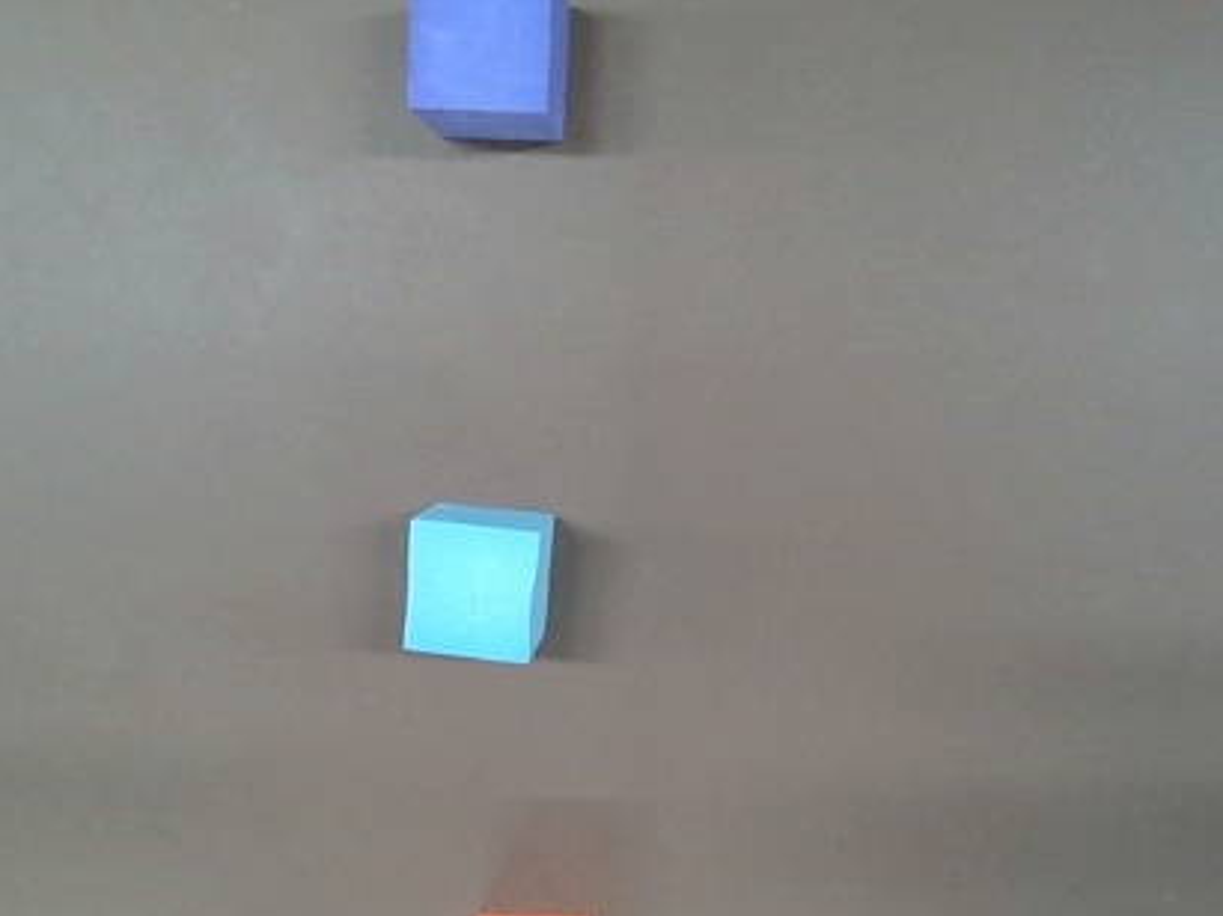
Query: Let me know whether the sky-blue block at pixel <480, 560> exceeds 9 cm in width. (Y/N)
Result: N
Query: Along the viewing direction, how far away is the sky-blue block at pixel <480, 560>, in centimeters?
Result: 51.2
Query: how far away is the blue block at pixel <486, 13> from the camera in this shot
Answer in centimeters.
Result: 47.5
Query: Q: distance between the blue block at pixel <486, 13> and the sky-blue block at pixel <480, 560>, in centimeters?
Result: 22.9
